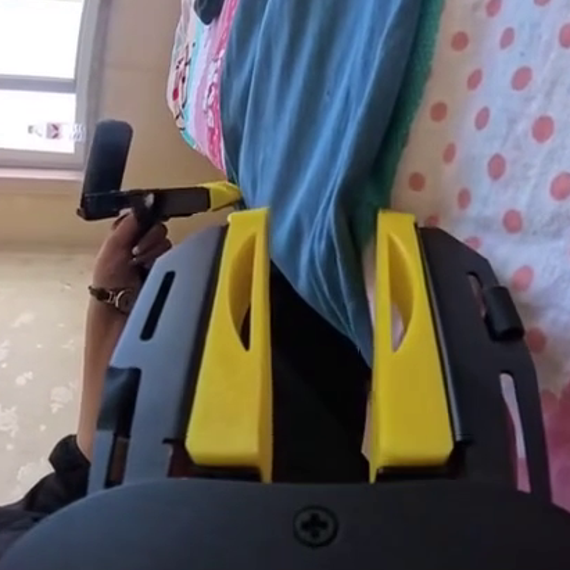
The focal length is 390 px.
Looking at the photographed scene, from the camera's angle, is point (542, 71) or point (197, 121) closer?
point (542, 71)

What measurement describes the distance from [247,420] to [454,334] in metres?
0.046

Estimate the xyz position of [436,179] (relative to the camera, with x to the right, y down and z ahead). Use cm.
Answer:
(5.8, -4.0, 13.8)

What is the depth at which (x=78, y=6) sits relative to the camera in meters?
1.181

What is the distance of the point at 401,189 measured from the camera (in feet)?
0.512

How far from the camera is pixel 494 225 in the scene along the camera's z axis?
0.367ft

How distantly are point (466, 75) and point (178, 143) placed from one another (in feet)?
4.818

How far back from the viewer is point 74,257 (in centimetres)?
144.8

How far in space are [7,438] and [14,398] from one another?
0.129 metres

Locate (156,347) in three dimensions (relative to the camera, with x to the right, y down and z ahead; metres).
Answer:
(-0.028, 0.014, 0.082)

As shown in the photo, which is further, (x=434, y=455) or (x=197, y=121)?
(x=197, y=121)

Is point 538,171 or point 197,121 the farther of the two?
point 197,121

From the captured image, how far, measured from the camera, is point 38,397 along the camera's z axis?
865mm

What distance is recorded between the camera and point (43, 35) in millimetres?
1191

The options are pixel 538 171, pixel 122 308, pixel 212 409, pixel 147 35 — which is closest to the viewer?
pixel 212 409

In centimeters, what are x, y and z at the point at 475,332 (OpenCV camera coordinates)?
(4.1, 1.1, 7.8)

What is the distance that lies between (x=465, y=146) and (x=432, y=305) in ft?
0.236

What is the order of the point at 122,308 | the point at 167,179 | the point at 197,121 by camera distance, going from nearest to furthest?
the point at 122,308 < the point at 197,121 < the point at 167,179

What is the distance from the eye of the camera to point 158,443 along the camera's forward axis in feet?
0.218

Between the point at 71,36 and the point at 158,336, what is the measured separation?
174.0cm

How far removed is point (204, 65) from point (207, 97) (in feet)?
0.371

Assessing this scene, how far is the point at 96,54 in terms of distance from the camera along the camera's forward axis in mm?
1182

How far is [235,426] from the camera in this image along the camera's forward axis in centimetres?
6.8
